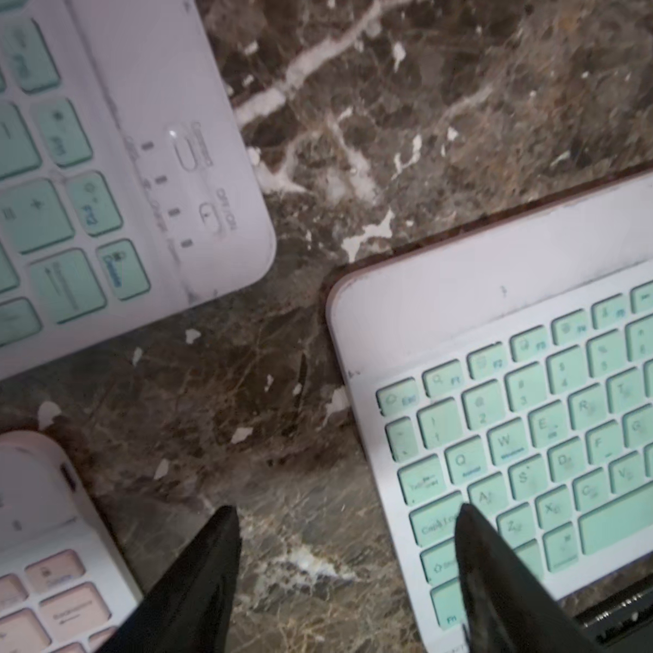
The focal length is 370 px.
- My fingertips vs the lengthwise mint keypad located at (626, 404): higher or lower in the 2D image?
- Lower
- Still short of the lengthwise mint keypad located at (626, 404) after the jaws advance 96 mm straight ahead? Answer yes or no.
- No
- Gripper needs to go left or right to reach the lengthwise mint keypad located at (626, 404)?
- Right
